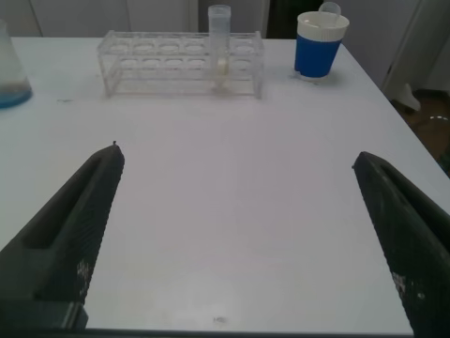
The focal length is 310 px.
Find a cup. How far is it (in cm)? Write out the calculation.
Pixel: (322, 26)
Endpoints: (296, 44), (338, 47)
Size in pixels = √((338 - 296)² + (47 - 44)²) = 42 px
Actual size ≈ 6.3 cm
Depth = focal length · actual size / size in pixels = 310 · 6.3 / 42 = 46.5 cm
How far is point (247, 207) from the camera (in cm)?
31.3
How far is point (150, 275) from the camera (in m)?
0.261
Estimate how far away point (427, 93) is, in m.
1.810
